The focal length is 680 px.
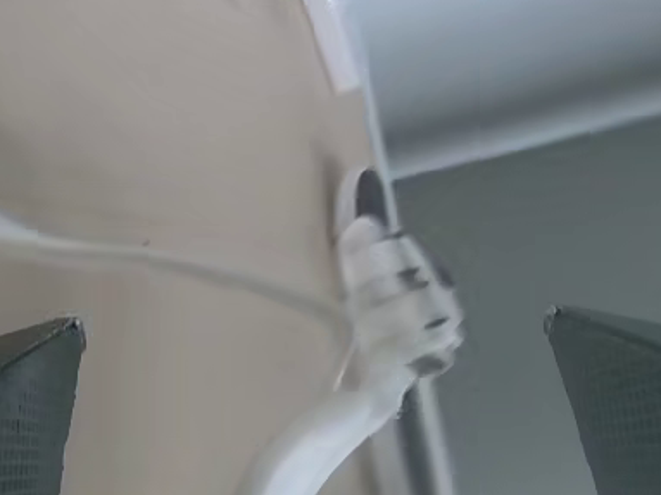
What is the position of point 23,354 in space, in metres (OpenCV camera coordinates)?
(-0.036, 0.013, 0.077)

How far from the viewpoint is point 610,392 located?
3.50 inches

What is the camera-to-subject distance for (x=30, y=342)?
81 mm

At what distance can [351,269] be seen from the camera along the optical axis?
0.452 metres

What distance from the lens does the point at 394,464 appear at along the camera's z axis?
0.431 meters

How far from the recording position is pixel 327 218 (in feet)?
1.694

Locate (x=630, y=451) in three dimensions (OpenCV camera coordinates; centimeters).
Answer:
(3.6, 2.5, 8.4)

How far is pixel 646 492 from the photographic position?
0.081m

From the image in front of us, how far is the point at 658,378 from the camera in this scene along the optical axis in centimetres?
7.9

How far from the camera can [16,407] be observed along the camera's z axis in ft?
0.237

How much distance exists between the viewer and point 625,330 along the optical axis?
0.285 feet
